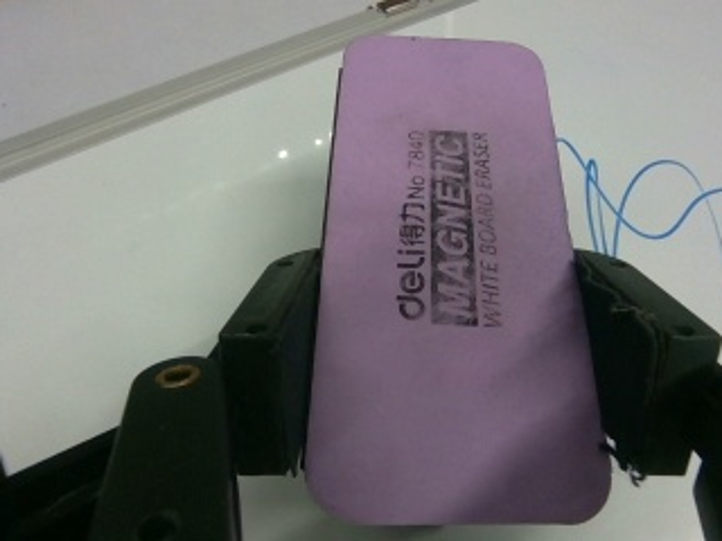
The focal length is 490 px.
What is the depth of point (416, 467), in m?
0.08
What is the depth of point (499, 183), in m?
0.10
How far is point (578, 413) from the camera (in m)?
0.08
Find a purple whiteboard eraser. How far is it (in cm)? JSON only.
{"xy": [456, 436], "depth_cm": 8.0}
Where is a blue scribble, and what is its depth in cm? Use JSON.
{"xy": [601, 204], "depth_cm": 17.6}
